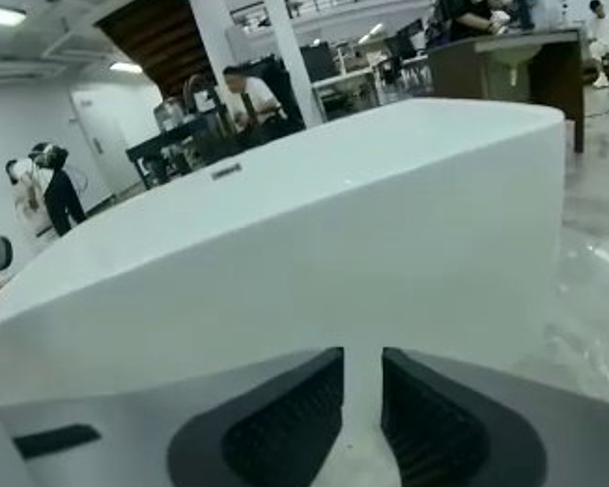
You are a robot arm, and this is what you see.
does the camera sit more than 200 millimetres from the surface at (120,277) yes
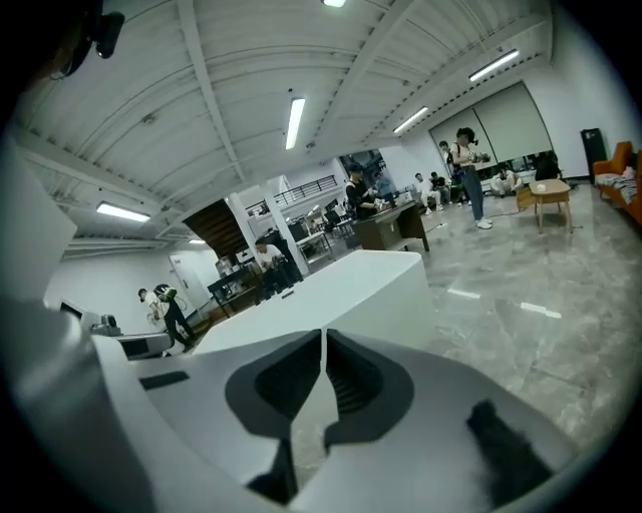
does the camera sit more than 300 millimetres from the surface at (349,306) yes
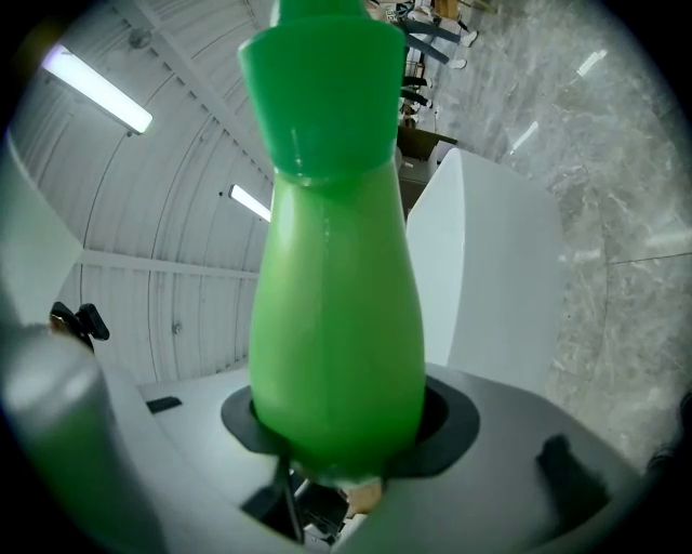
does the camera sit more than 6000 millimetres from the surface at (243,254) no
